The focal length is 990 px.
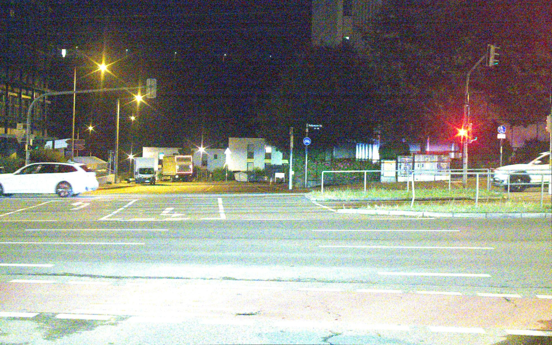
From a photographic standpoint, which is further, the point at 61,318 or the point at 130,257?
the point at 130,257

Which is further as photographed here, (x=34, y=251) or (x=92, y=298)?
(x=34, y=251)

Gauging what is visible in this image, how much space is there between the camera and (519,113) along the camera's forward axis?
55.8 m

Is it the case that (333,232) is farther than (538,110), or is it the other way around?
(538,110)

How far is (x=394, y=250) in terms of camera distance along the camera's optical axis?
54.5 feet

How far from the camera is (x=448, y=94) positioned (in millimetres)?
50960

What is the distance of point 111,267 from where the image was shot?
13.7 meters

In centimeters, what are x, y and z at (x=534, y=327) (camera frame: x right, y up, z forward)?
(250, -152, 946)

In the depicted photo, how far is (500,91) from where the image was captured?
190ft

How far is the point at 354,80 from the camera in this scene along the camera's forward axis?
58.4 metres

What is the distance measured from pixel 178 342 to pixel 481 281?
5.76 meters

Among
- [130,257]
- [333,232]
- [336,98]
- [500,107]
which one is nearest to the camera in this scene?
[130,257]

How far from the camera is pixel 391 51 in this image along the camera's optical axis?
175 feet

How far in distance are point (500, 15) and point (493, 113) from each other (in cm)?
893

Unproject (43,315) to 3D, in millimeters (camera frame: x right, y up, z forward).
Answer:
(-2232, -1406, 9530)

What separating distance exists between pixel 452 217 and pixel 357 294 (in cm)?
1241

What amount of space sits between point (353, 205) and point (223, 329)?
21.4m

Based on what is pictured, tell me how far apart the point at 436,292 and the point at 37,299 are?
4683mm

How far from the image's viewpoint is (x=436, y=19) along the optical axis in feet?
171

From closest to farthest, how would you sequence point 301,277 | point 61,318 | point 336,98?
point 61,318 < point 301,277 < point 336,98

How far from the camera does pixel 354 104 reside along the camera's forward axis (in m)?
58.1

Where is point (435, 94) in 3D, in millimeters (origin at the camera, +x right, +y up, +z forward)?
(8393, 3827, 51120)

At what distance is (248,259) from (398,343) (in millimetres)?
6751
